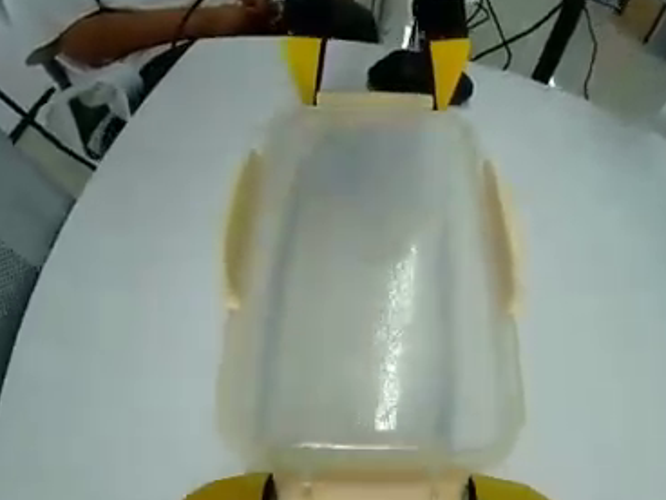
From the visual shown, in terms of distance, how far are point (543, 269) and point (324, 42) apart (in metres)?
0.212

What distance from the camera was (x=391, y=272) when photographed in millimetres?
200

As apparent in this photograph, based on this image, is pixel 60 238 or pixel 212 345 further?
pixel 60 238

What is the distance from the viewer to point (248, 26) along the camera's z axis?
652 mm

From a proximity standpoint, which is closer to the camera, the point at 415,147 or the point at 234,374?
the point at 234,374

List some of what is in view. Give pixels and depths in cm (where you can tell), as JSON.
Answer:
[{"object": "white round table", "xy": [650, 336], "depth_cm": 22.2}, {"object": "clear plastic food container", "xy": [370, 281]}]

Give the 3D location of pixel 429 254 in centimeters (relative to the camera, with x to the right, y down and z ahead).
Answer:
(5.2, 0.2, 20.2)

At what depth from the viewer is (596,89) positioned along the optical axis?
1919 millimetres

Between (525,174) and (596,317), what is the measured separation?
0.138 metres

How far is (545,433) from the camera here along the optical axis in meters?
0.187

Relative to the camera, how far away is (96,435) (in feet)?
0.591

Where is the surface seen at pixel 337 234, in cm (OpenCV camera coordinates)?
(0.2, -0.8, 20.8)

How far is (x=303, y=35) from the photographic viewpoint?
0.568 ft

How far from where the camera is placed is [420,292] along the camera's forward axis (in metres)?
0.194

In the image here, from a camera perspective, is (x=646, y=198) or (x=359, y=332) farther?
(x=646, y=198)

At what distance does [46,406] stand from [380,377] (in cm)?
22.0

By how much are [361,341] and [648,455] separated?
0.232 m

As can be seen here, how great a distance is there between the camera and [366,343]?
185 mm
